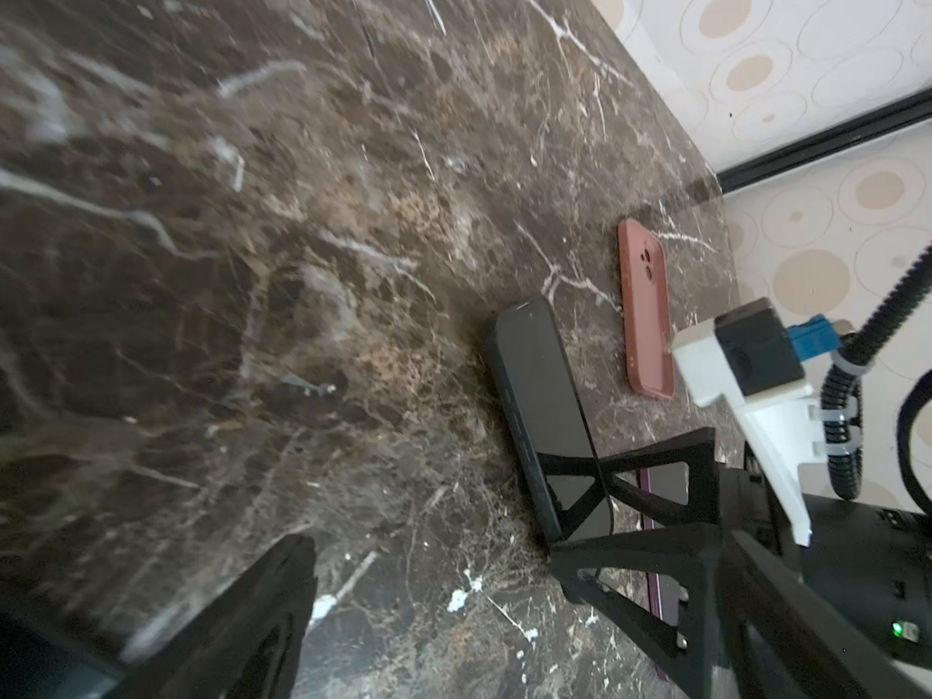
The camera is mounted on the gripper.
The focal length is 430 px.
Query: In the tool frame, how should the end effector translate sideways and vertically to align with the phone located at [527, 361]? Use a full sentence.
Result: The in-plane displacement from the gripper axis to the phone located at [527, 361] amounts to 1.2 cm right and 4.2 cm down.
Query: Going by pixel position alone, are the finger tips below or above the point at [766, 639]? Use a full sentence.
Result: In the shot, the finger tips are above the point at [766, 639].
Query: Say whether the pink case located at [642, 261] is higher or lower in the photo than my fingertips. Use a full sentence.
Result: In the photo, the pink case located at [642, 261] appears higher than the fingertips.
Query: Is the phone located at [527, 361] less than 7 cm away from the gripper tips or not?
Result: no
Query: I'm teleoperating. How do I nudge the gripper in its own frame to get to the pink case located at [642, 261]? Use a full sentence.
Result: Using the gripper's own axes, the move from the fingertips to the pink case located at [642, 261] is 13.3 cm right, 5.5 cm down and 33.5 cm forward.
